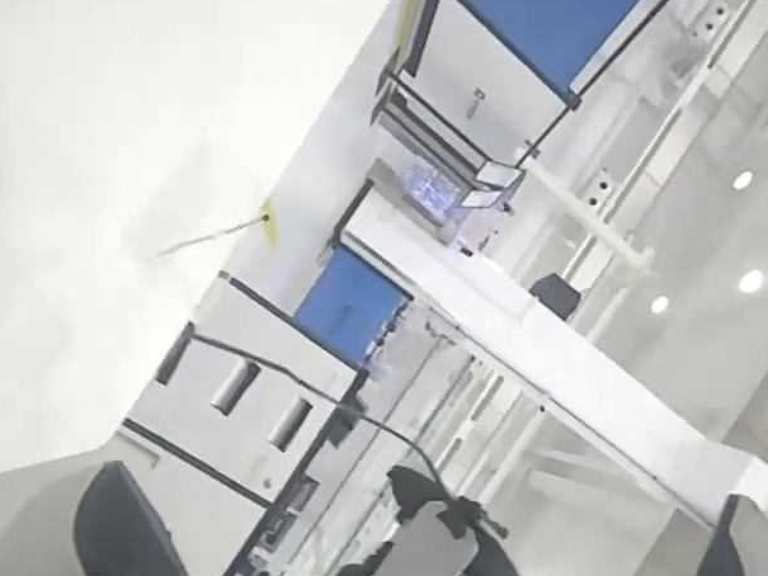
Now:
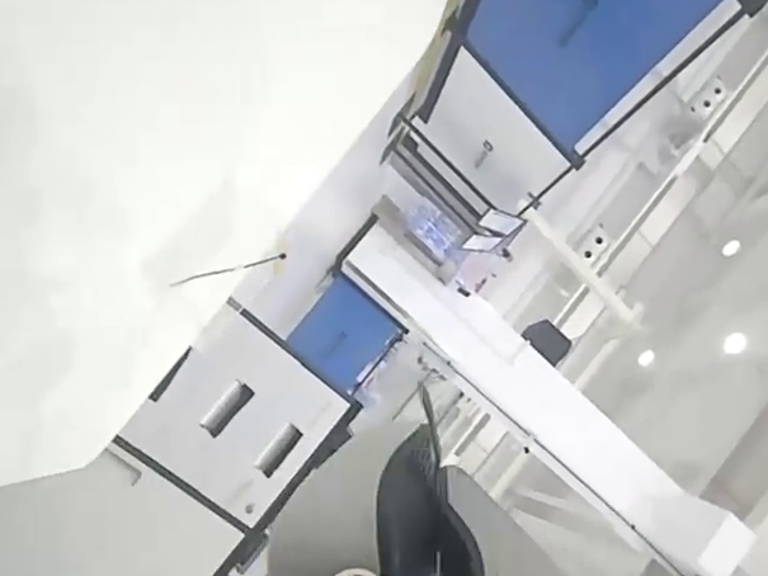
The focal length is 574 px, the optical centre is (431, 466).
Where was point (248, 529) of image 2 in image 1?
[268, 504]
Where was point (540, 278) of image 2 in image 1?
[544, 231]
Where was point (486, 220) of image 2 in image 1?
[484, 173]
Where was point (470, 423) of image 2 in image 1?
[484, 386]
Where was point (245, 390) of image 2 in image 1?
[252, 366]
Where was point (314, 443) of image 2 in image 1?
[324, 414]
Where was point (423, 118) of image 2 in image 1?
[410, 72]
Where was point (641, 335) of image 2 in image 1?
[653, 281]
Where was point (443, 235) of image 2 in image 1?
[442, 195]
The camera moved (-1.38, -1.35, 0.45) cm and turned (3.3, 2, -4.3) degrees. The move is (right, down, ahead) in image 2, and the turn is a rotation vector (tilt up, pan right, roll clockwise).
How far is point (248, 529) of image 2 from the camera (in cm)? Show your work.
Match in image 1: (268, 504)
Lens distortion: small
Without the rotation = (268, 504) rotated by (-3.3, -2, 4.3) degrees = (242, 525)
Disparity in x = 242 − 248 = -6 px, too small to triangulate
Estimated depth ≈ 109.6 cm
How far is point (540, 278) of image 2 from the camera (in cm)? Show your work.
Match in image 1: (544, 231)
Lens distortion: small
Without the rotation = (544, 231) rotated by (-3.3, -2, 4.3) degrees = (537, 278)
Disparity in x = 537 − 540 = -3 px, too small to triangulate
Estimated depth ≈ 539.3 cm
